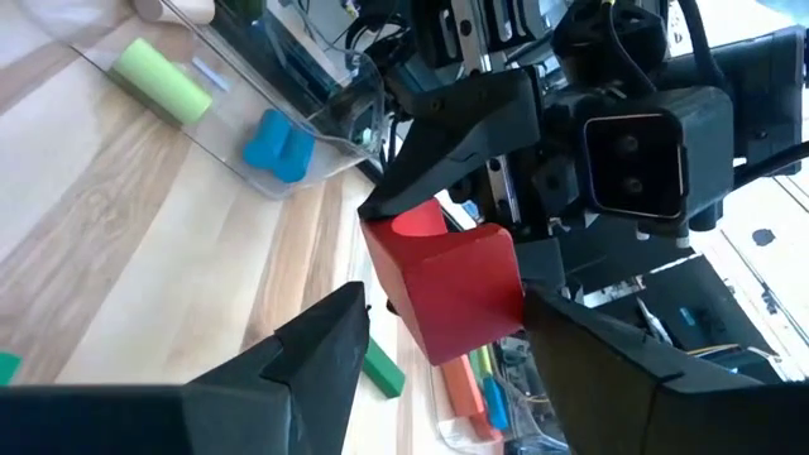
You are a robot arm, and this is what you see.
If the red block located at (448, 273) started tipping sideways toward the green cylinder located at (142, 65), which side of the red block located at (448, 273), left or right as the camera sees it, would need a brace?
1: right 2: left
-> 2: left
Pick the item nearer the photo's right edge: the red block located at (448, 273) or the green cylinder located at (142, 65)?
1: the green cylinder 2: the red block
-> 2: the red block
